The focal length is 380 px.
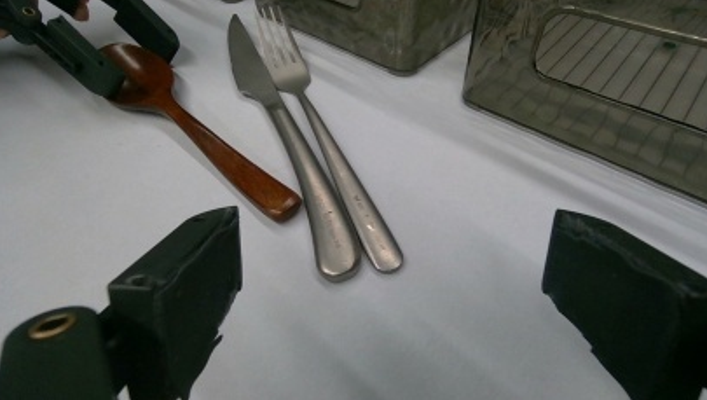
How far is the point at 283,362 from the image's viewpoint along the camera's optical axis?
124 millimetres

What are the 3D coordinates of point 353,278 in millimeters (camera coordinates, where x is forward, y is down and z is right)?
(143, 29, 0)

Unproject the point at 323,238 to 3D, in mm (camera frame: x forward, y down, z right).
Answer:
(154, 15, -12)

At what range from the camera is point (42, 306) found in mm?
144

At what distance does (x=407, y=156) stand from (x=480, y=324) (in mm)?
85

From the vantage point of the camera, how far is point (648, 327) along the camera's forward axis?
0.06m

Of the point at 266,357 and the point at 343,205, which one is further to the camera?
the point at 343,205

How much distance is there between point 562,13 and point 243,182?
0.497 ft

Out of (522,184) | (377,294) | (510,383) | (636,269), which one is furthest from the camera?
(522,184)

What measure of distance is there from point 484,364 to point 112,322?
10.5cm

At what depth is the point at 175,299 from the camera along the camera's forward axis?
0.06 meters

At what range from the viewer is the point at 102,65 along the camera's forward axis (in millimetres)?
205

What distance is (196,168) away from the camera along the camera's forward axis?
18.7 cm

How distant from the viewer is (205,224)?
81 mm

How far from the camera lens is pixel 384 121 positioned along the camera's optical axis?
0.20m

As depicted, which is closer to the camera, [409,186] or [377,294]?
[377,294]

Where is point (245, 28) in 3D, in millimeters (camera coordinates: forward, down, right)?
(268, -122, -77)

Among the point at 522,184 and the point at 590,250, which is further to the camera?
the point at 522,184

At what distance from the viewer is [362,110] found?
0.21 meters

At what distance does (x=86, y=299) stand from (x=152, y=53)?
155mm

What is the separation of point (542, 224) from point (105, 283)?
175mm

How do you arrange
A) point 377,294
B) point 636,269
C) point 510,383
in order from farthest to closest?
point 377,294 > point 510,383 > point 636,269

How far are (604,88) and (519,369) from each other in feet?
0.39
